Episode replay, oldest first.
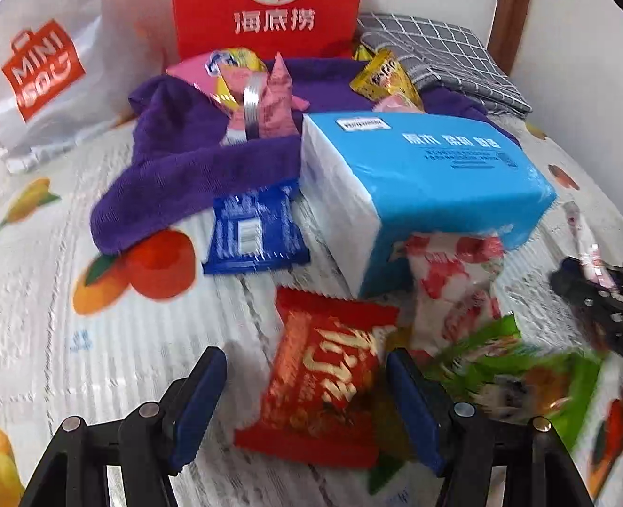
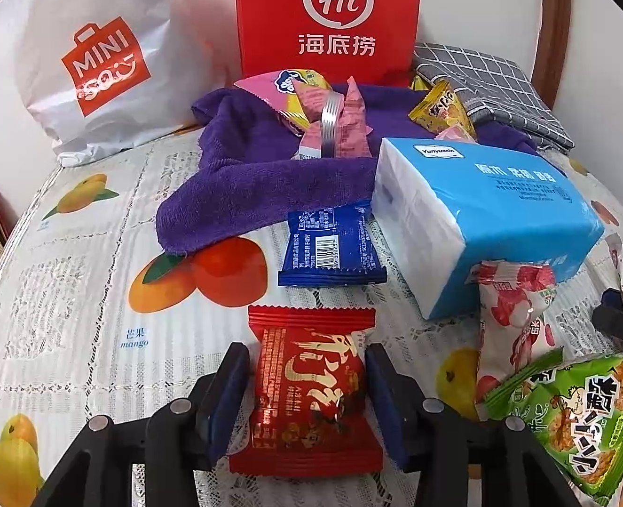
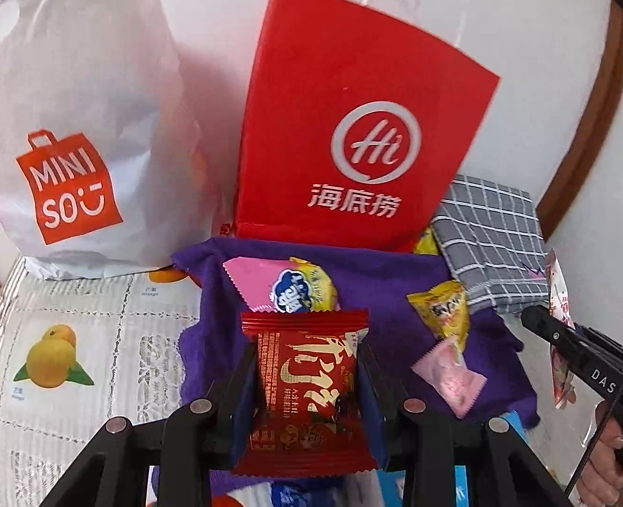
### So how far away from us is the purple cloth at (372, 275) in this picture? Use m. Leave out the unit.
0.323

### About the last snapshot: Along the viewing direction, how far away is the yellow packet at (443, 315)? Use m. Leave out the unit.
0.270

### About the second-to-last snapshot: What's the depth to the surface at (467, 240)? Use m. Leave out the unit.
0.100

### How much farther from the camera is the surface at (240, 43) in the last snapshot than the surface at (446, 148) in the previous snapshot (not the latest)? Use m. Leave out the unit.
0.112

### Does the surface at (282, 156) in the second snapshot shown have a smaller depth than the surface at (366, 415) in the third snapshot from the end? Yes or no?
No

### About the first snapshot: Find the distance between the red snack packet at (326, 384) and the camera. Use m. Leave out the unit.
0.093

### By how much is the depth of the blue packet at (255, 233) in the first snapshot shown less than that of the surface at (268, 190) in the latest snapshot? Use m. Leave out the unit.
0.113

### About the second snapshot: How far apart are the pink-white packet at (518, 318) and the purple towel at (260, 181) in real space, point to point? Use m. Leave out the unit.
0.151

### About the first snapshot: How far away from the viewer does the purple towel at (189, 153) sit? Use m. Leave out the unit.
0.149

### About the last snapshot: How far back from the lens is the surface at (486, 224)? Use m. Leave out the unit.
0.413

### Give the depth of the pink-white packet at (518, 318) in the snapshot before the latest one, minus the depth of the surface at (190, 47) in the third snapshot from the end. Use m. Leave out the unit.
-0.147

